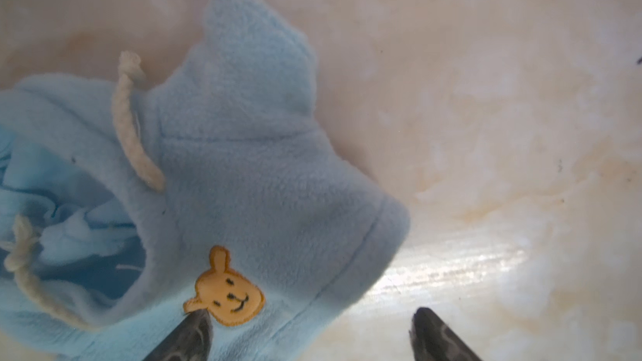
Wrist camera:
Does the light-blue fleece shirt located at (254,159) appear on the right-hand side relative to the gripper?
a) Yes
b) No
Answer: b)
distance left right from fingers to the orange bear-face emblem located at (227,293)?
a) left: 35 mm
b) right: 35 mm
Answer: a)
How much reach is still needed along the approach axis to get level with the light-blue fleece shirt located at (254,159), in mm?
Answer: 21 mm.
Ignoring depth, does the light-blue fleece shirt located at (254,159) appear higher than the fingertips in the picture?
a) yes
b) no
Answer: a)
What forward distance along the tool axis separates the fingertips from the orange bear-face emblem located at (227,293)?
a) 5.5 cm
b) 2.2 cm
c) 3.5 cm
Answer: b)
